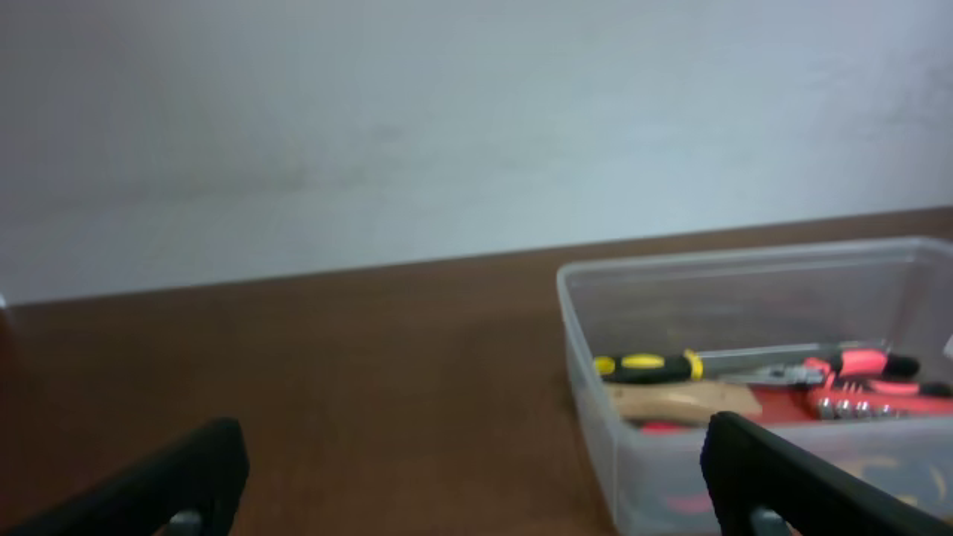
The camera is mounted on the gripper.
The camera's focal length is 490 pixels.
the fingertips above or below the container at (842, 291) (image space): below
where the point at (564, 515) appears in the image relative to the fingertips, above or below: below
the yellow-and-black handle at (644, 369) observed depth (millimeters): 389
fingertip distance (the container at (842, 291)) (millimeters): 441
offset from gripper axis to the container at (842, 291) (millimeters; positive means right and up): [+310, -123]
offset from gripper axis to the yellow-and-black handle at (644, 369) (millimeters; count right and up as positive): [+134, -172]
